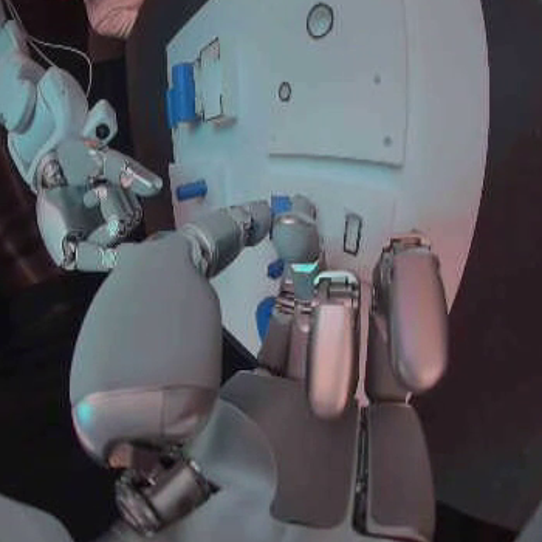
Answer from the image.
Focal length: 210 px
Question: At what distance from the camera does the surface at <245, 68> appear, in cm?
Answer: 16.3 centimetres

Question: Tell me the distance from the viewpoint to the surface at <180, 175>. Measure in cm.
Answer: 28.0 centimetres

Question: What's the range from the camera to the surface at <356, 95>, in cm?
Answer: 11.0 centimetres

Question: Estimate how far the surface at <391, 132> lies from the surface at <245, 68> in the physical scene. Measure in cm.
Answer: 14.0 centimetres

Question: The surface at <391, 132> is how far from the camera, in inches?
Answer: 4.2 inches

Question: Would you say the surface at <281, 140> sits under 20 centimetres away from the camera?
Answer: yep

